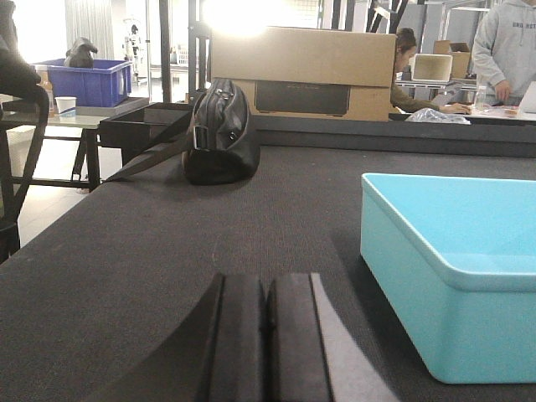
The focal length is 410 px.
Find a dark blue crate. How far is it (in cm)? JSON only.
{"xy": [85, 83], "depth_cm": 166.1}
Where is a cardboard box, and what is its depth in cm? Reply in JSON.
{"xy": [301, 72], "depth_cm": 106.6}
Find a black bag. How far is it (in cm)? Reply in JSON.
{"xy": [220, 135], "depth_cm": 73.3}
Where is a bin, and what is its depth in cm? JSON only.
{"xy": [452, 285], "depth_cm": 28.2}
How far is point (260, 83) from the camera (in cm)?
107.4
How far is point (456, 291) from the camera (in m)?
0.284
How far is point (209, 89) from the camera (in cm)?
82.4
